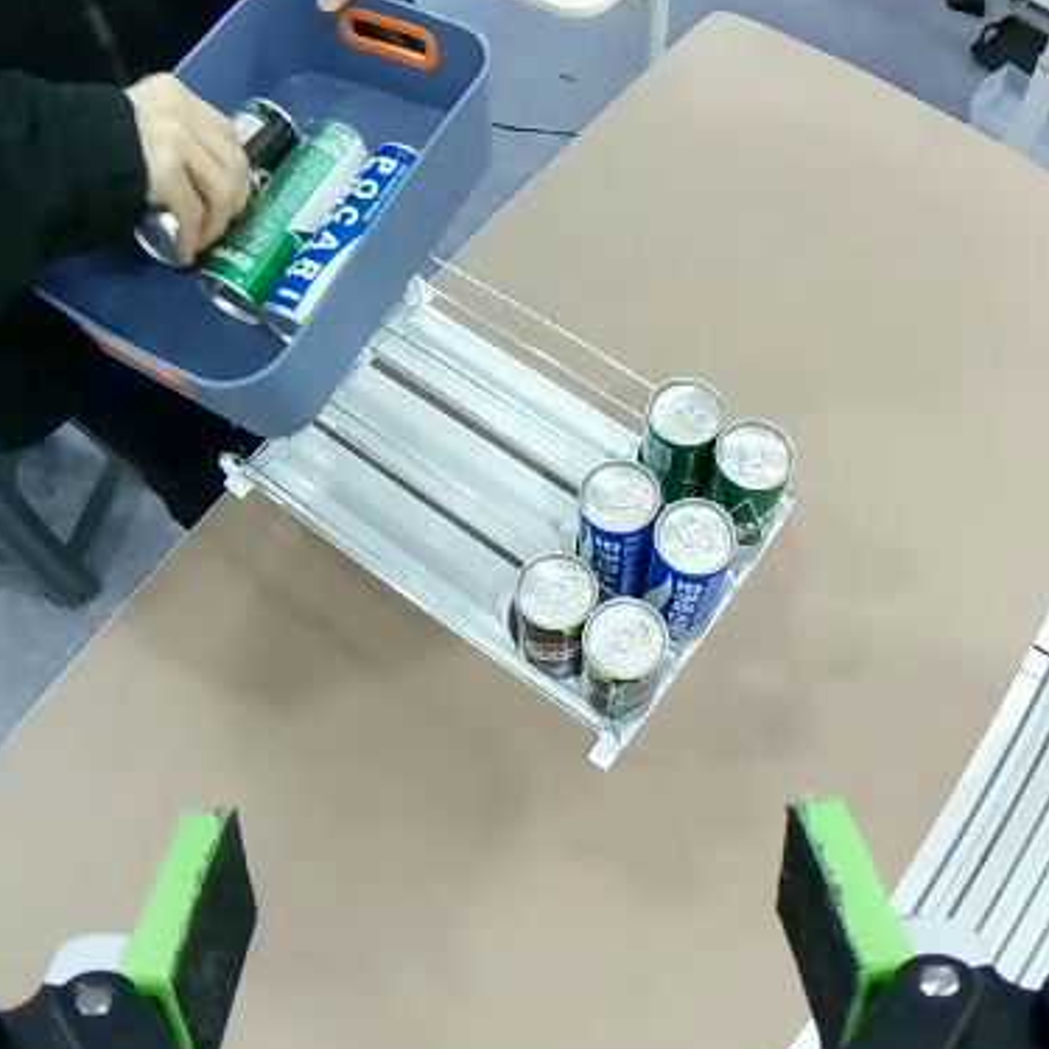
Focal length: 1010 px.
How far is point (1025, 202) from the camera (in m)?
0.896
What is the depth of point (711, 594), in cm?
63.3
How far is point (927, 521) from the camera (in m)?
0.758
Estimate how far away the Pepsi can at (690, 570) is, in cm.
63.3
